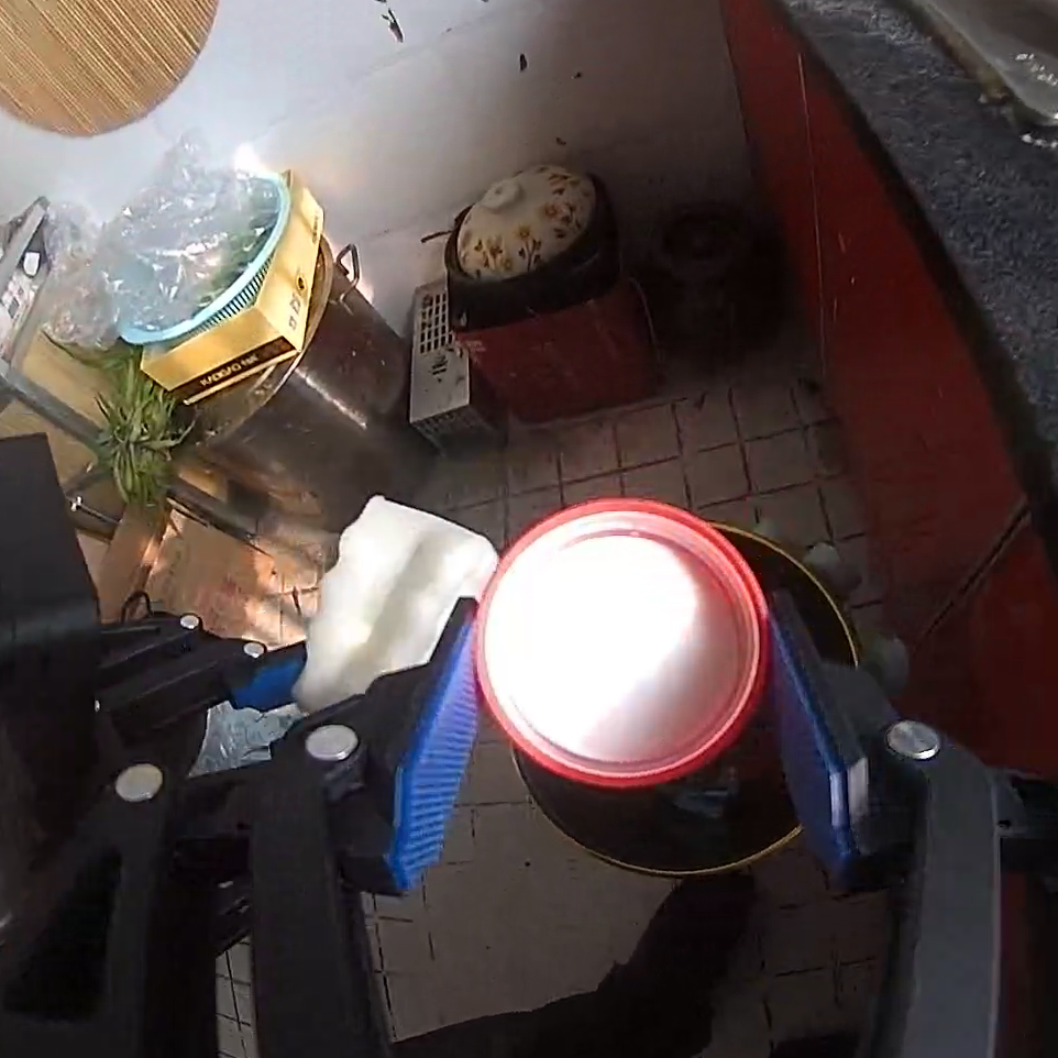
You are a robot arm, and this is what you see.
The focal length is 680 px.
1. In a depth map coloured red for near and blue for far, would the red-rimmed white lid near (623, 624) be redder than the flowered lid near (531, 217)? Answer in JSON.
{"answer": "yes"}
2. Scanning this photo from bottom to top, which do you reach first, the red-rimmed white lid near (623, 624) or the flowered lid near (531, 217)? Answer in JSON.
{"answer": "the red-rimmed white lid"}
3. If the arm drove the camera straight at either of the red-rimmed white lid near (623, 624) or the flowered lid near (531, 217) at the same speed, which would leave less time to stop before impact? Answer in JSON.
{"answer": "the red-rimmed white lid"}
4. When a scanner sweeps this picture from top to bottom, does it reach the flowered lid near (531, 217) earlier than the red-rimmed white lid near (623, 624)? Answer in JSON.
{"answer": "yes"}
